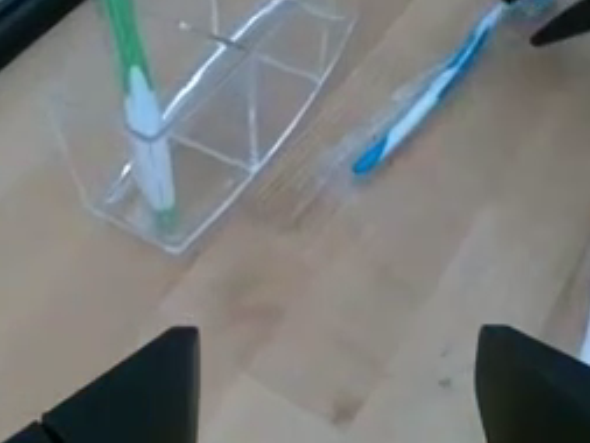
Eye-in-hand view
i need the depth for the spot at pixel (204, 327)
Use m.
0.313 m.
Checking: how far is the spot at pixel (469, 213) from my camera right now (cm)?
34.7 cm.
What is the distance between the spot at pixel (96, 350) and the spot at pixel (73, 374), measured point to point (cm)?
1.3 cm.
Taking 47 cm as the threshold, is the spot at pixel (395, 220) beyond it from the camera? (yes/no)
No.
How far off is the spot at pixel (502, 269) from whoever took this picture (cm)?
33.0 cm.
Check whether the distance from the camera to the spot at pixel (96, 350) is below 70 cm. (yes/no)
Yes.
